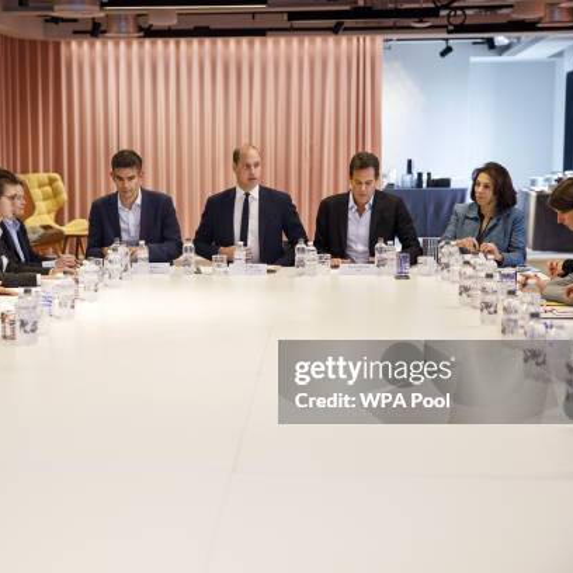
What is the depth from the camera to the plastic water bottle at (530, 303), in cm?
430.1
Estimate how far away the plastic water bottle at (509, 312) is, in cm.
416.0
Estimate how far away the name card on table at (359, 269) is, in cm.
638.7
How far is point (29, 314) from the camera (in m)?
4.004
